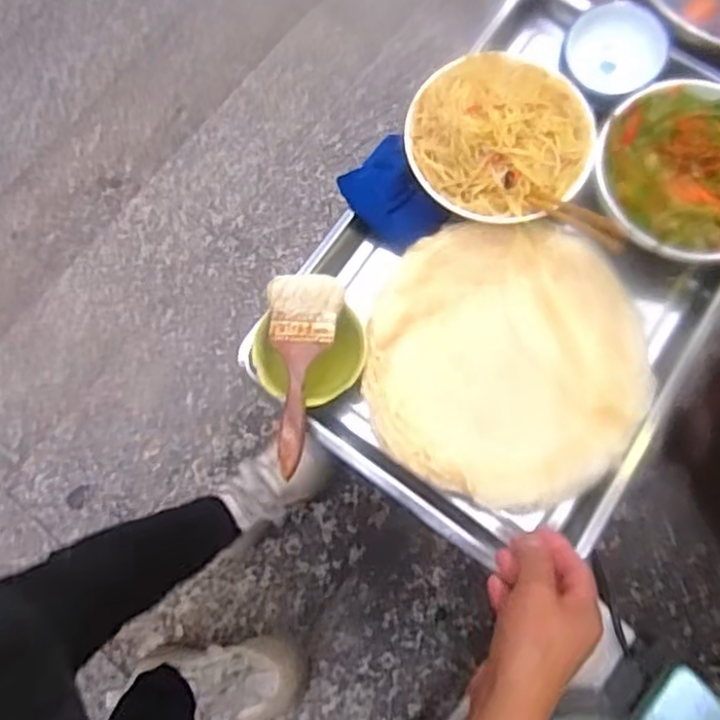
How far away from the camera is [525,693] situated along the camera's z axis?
1.258 ft

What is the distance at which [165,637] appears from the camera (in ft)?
3.591

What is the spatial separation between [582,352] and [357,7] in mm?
1141

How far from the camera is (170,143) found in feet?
5.149

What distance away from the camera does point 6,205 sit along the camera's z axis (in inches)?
63.24

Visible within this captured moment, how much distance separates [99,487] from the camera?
128.8 cm

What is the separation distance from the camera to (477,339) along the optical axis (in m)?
0.713

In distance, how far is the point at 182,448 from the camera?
4.169 feet

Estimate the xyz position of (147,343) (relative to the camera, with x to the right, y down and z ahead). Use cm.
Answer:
(-38.2, -4.7, 132.3)

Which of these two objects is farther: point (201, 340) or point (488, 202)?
point (201, 340)

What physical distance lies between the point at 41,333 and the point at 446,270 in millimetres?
1078

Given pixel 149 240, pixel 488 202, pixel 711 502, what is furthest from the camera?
pixel 149 240

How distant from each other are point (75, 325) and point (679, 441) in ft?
3.867

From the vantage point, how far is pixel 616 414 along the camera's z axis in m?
0.660

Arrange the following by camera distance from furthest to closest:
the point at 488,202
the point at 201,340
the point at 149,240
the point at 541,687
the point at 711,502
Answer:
the point at 149,240
the point at 201,340
the point at 711,502
the point at 488,202
the point at 541,687

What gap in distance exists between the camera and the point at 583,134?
2.211 feet

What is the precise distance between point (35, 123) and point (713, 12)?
1502 millimetres

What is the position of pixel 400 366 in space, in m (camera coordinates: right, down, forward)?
(0.046, 0.001, 0.706)

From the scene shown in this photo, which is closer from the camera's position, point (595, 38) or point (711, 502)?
point (595, 38)

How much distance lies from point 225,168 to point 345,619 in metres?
0.943

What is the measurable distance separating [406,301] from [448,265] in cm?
6.3

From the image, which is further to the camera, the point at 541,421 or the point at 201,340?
the point at 201,340

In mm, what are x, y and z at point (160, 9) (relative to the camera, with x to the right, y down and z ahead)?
(-491, -876, 1614)
